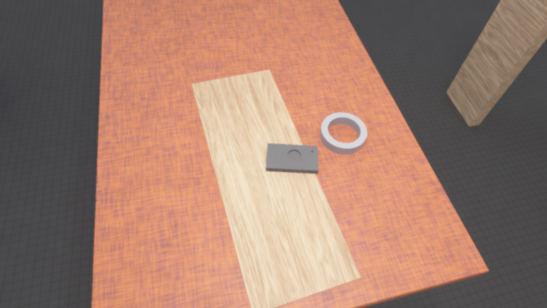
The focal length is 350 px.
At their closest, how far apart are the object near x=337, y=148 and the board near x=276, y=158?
22 mm

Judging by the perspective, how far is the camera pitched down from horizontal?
55°

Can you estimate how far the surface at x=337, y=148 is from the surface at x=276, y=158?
138 mm

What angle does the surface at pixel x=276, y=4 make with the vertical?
90°

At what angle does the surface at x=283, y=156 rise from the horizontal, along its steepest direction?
0°

